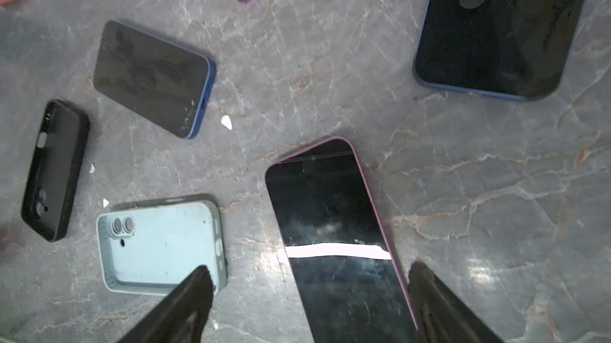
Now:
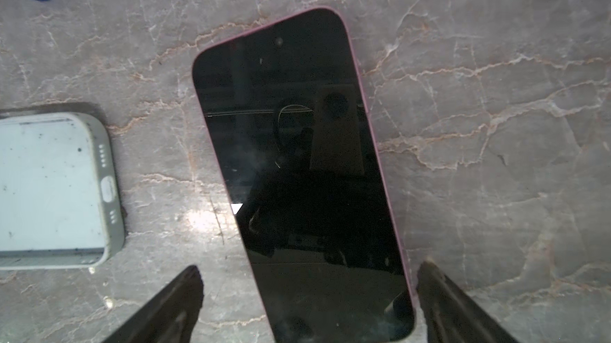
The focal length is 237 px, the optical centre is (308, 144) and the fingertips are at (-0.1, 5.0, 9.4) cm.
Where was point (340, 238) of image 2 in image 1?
[362, 290]
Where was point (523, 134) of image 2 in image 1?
[500, 213]
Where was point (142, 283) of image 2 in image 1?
[235, 313]
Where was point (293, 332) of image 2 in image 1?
out of view
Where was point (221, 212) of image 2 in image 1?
[284, 265]
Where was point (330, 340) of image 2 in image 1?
out of view
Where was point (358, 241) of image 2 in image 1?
[376, 293]
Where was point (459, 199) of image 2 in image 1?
[456, 264]
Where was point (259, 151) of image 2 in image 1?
[305, 226]
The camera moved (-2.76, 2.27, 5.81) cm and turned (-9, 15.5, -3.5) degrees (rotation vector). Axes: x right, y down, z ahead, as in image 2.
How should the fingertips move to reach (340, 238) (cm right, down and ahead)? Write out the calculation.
Same point in image 1: (362, 290)
Lens distortion: small
Without the rotation = (362, 290) rotated by (9, -15.5, 3.5) degrees = (288, 241)
Shift in x = 288 - 340 = -52 px
Pixels from centre = 288 - 308 = -20 px
Depth = (focal length * move right - pixels from centre * move ahead) / shift = (237 * (-2.76) - (-20) * 5.81) / (-52) = (-654.12 - (-116.2)) / (-52) = -537.92 / (-52) = 10.3 cm
Right of the camera: about 1.4 cm
Down from the camera: about 3.8 cm
Offset = (right, down, depth) - fingertips = (1.4, 3.8, 10.3) - (-0.1, 5.0, 9.4) = (1.5, -1.2, 0.9) cm
Would the fingertips close on that exact spot? maybe
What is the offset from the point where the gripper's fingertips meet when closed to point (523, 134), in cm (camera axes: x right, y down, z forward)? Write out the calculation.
Same point in image 1: (500, 213)
Lens distortion: small
Without the rotation = (500, 213) rotated by (9, -15.5, 3.5) degrees = (405, 174)
Shift in x = 405 - 523 = -118 px
Pixels from centre = 405 - 308 = 97 px
Depth = (focal length * move right - pixels from centre * move ahead) / shift = (237 * (-2.76) - 97 * 5.81) / (-118) = (-654.12 - 563.57) / (-118) = -1217.69 / (-118) = 10.3 cm
Right of the camera = (x - centre x) * depth / focal length = (523 - 308) * 10.3 / 237 = 9.3 cm
Down from the camera = (y - centre y) * depth / focal length = (134 - 144) * 10.3 / 237 = -0.4 cm
Offset = (right, down, depth) - fingertips = (9.3, -0.4, 10.3) - (-0.1, 5.0, 9.4) = (9.4, -5.4, 0.9) cm
Would the fingertips close on that exact spot? no
